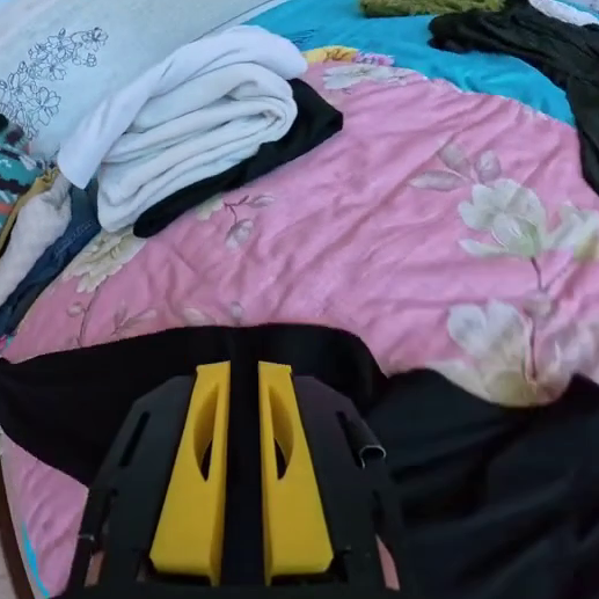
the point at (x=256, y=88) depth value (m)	0.355
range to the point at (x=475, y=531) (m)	0.161
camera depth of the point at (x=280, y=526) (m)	0.057
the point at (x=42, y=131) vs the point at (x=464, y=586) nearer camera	point at (x=464, y=586)
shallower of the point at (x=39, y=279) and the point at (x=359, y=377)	point at (x=359, y=377)
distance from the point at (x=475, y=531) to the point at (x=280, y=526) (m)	0.187
